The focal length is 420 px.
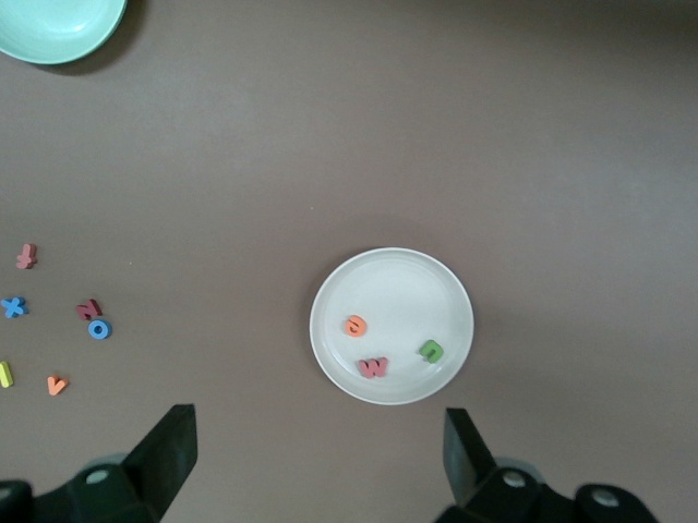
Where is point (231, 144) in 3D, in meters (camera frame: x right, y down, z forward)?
(-0.144, -0.143, 0.507)

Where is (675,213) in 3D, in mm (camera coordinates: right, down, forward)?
(394, -61, 508)

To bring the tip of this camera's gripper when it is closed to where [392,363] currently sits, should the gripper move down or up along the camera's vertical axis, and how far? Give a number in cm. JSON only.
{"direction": "down", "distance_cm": 6.8}

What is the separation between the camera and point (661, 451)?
1.810 ft

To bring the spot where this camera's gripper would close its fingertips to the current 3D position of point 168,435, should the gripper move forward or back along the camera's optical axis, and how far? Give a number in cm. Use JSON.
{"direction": "back", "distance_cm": 3.9}

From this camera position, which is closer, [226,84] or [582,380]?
[226,84]

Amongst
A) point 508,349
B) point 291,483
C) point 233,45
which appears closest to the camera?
point 233,45

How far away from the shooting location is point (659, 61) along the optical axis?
483 millimetres

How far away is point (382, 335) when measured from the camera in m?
0.53

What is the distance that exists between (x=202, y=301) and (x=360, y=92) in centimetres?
32.3

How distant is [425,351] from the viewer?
0.53 m

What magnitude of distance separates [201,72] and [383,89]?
0.22 meters

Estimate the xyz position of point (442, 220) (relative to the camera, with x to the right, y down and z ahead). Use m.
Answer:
(0.110, -0.052, 0.515)

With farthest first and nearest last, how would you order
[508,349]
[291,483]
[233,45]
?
[291,483]
[508,349]
[233,45]

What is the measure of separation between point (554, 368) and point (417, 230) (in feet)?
0.83

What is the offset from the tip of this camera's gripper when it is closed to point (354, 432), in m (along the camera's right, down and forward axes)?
(0.015, 0.164, 0.394)

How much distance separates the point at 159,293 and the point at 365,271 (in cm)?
26.4

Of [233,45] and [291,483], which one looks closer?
[233,45]

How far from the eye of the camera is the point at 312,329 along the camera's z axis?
514 mm

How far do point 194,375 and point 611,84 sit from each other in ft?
2.05

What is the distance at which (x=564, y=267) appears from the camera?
20.48 inches

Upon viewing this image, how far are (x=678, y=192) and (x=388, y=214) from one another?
0.35m

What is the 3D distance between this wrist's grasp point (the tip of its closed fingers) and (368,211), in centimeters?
37.3

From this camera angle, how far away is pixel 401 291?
1.710 feet

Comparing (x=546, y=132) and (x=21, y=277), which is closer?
(x=546, y=132)

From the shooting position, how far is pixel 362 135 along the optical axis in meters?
0.50

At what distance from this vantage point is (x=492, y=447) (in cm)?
55.6
